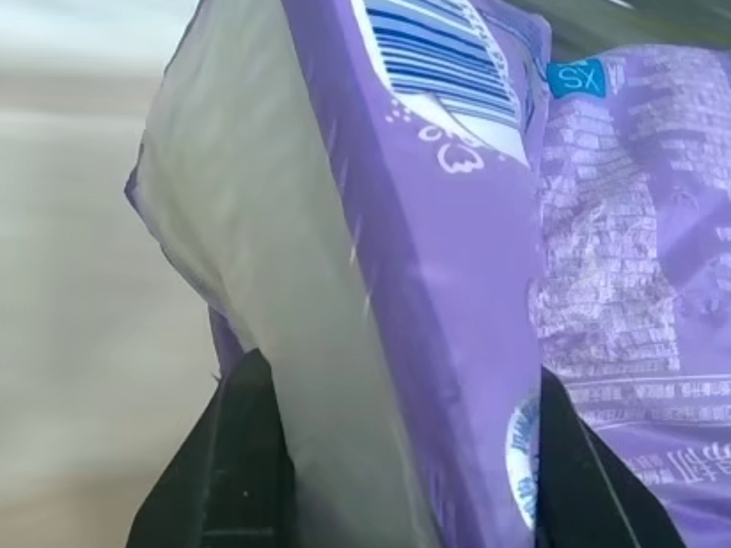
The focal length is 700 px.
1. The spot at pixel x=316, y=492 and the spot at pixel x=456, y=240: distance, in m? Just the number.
0.027
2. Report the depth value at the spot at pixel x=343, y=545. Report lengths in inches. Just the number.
2.5
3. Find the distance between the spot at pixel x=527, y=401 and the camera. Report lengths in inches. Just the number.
2.6
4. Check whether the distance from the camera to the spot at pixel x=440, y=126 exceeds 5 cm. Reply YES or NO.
YES
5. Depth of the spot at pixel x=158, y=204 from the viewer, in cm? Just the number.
9.8
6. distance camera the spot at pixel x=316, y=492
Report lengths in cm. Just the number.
6.6
